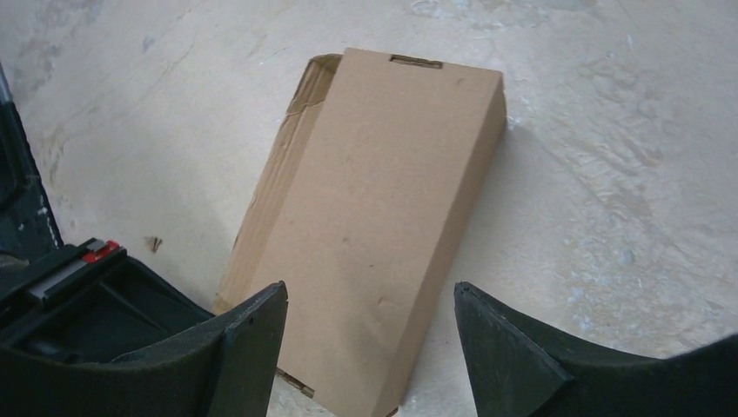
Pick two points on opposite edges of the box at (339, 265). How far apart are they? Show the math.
Actual size ~ 17.7 cm
Edge pixels: (295, 383), (417, 58)
Apparent size = sqrt((417 - 295)**2 + (383 - 58)**2) = 347 px
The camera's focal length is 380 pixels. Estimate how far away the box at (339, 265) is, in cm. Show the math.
Depth = focal length * actual size / apparent size = 380 * 17.7 / 347 = 19.4 cm
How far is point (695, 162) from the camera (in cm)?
18.9
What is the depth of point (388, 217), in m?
0.19
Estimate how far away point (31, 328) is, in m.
0.18
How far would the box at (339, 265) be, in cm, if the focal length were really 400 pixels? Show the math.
Depth = focal length * actual size / apparent size = 400 * 17.7 / 347 = 20.4 cm
